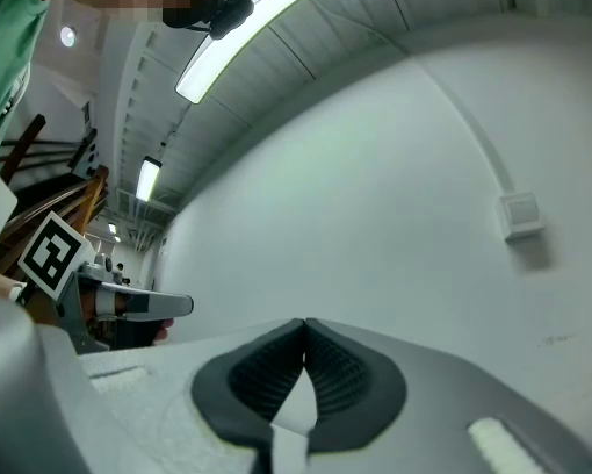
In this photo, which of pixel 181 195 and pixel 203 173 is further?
pixel 181 195

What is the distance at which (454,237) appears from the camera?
12.36 inches

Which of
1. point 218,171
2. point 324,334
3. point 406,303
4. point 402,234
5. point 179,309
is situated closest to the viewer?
point 324,334

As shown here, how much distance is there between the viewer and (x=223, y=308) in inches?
32.52

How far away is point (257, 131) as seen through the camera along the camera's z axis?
1308 millimetres

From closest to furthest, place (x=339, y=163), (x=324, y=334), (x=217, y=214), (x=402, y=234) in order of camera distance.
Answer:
(x=324, y=334), (x=402, y=234), (x=339, y=163), (x=217, y=214)

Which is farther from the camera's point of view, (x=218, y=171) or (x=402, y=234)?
(x=218, y=171)

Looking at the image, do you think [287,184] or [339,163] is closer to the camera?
[339,163]

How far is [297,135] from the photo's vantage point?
87.7 centimetres

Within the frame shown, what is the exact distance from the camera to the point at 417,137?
1.425 feet

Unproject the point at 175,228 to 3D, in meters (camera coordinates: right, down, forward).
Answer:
(-1.662, -0.112, 2.176)

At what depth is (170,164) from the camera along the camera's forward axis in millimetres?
1926

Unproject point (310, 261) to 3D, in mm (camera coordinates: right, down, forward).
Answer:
(47, 82, 568)

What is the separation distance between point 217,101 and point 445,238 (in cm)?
176.3

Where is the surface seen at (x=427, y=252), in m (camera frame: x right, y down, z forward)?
(0.307, 0.038, 0.348)

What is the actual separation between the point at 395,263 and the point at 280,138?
963 millimetres

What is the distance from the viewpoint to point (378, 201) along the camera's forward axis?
0.471 meters

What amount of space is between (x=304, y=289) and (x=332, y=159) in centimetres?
49.7

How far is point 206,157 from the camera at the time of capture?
184.9cm

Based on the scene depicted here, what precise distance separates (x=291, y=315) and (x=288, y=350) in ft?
1.652

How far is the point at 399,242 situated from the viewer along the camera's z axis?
1.313 feet

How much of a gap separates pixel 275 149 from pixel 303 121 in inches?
9.08

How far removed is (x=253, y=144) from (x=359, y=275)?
125.3 centimetres
